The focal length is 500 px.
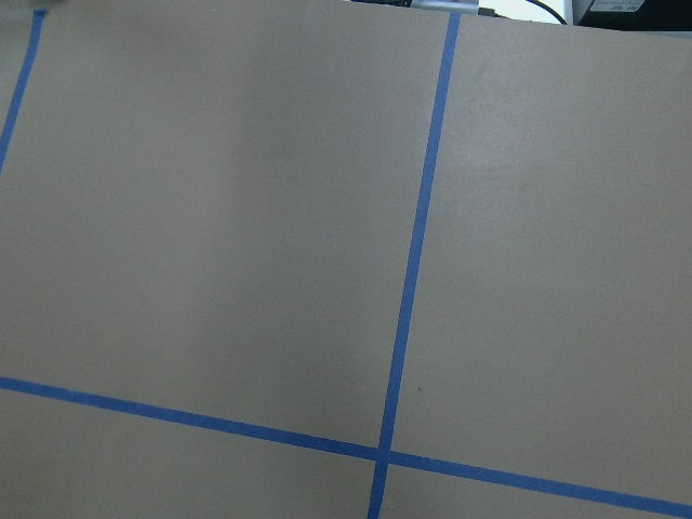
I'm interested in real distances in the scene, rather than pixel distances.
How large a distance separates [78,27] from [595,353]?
56.3cm

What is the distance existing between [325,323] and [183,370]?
128 millimetres

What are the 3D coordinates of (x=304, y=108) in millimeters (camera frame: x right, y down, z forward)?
(-39, -138, 460)

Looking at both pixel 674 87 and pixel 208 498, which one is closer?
pixel 208 498

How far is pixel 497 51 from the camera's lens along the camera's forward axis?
459 mm

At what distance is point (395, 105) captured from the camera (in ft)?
1.497

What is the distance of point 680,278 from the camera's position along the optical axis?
16.42 inches

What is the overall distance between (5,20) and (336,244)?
40.5 centimetres

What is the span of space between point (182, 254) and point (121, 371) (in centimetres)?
11.2

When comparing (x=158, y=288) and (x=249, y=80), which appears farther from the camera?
(x=249, y=80)

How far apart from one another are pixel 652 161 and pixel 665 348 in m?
0.161

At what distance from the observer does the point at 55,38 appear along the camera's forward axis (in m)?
0.487

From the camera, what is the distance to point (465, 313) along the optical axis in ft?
1.383

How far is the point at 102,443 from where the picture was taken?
41.9 cm

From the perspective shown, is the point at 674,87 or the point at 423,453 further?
the point at 674,87

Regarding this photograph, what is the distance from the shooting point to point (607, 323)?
41.4 centimetres

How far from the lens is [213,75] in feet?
1.545

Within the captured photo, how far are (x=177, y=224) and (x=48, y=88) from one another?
192mm

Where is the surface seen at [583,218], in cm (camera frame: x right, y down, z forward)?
(20.4, -3.3, 43.0)

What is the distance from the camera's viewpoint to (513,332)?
1.368 feet

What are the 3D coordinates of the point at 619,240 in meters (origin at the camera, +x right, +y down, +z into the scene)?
(0.233, -0.015, 0.425)
